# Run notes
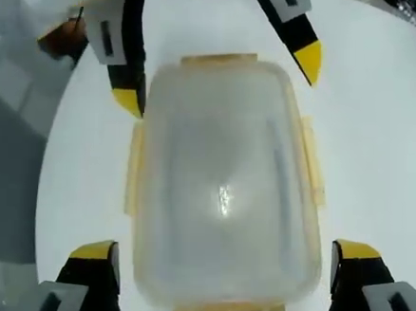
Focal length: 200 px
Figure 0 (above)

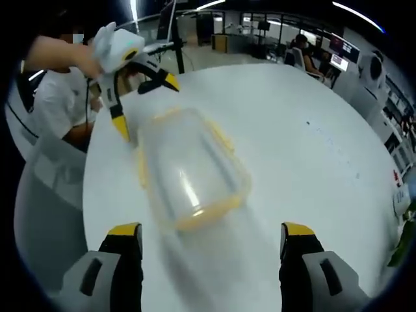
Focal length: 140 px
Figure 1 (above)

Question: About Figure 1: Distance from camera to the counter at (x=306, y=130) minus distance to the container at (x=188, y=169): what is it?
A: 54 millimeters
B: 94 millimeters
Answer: A

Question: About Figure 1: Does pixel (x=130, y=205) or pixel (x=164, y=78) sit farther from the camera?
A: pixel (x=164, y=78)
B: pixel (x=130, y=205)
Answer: A

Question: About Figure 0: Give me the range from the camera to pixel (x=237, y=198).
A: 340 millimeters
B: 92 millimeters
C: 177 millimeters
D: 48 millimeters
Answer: C

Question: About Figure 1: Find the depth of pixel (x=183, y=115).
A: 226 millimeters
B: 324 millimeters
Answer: B

